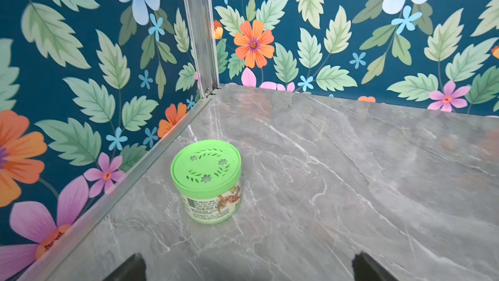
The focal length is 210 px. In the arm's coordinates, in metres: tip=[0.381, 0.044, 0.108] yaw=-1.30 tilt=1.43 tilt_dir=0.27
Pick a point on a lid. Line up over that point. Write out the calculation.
Lid: at (205, 167)
Spot straight below the gripper: below the picture
Error right in the picture ~ -0.052 m
Error up in the picture ~ 0.113 m
Picture right, in the arm's axes = (cos(yaw), sin(yaw)) = (cos(-1.30), sin(-1.30)) = (0.267, -0.964)
Picture up, in the arm's axes = (-sin(yaw), cos(yaw)) = (0.964, 0.267)
Move = error right * picture right + error up * picture up = -0.052 * (0.267, -0.964) + 0.113 * (0.964, 0.267) = (0.095, 0.080) m
Target = tip + move = (0.381, 0.044) + (0.095, 0.080) = (0.476, 0.124) m
Distance to move = sqrt(0.095**2 + 0.080**2) = 0.124 m
Lined up to begin with (within 0.02 m)? 0.124 >= 0.02, so no
